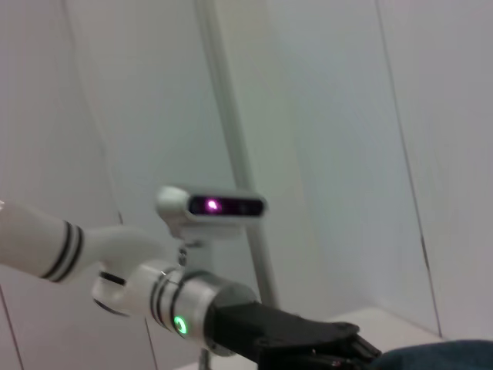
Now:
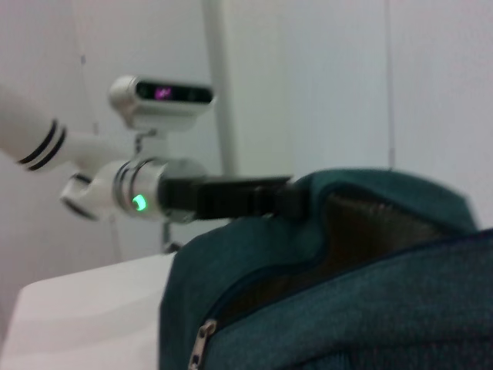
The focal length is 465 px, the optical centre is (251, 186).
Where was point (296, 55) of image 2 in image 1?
[322, 141]
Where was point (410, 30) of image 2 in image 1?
[438, 119]
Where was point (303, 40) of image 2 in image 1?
[327, 127]
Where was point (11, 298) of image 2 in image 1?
out of view
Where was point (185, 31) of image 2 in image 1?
[211, 121]
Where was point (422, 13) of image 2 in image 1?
[450, 102]
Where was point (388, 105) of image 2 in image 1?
[426, 196]
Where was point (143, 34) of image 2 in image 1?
[171, 128]
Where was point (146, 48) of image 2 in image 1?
[174, 141]
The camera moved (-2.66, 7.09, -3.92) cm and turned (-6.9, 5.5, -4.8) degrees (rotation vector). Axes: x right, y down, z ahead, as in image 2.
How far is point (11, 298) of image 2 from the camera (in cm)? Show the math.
In image 1: out of view, so can't triangulate
Depth by eye ≈ 121.4 cm
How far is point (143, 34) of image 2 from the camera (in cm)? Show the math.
In image 1: (171, 128)
Lens distortion: small
With the camera's turn undone = (171, 128) rotated by (6.9, -5.5, 4.8) degrees = (129, 59)
Shift in y = 59 - 34 = 25 px
Pixels from centre = 59 - 186 = -127 px
Depth = (focal length · move down - pixels from centre · move ahead) / shift = (465 · 7.09 - (-127) · (-3.92)) / 25 = (3296.85 - 497.84) / 25 = 2799.01 / 25 = 112.0 cm
